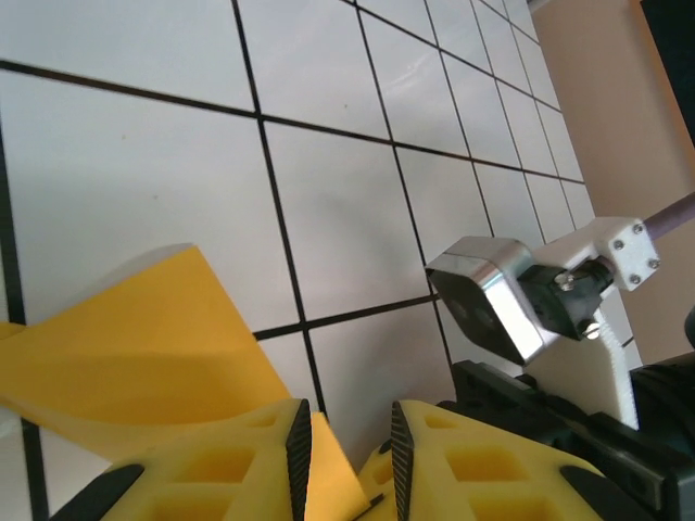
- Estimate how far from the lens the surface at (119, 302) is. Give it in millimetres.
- 138 mm
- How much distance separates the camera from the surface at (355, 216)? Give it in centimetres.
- 23.0 cm
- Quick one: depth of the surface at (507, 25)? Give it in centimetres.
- 50.0 cm
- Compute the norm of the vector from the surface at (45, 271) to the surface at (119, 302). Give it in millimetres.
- 22 mm
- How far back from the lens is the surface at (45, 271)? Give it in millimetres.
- 128 mm
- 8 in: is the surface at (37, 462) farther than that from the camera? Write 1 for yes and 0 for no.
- 0
